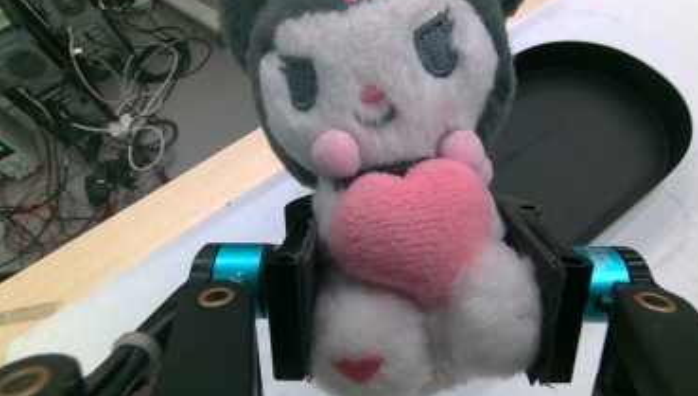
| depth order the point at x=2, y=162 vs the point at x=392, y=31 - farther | the point at x=2, y=162 |
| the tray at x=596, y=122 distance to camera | 33.4 centimeters |
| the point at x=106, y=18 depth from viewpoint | 134.6 centimeters |
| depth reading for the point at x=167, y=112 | 133.3 centimeters |
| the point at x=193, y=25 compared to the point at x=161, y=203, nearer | the point at x=161, y=203 |
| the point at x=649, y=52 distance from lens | 36.5 centimeters |
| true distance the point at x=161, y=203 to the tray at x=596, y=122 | 38.7 centimeters |
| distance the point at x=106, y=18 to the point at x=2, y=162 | 53.4 centimeters |
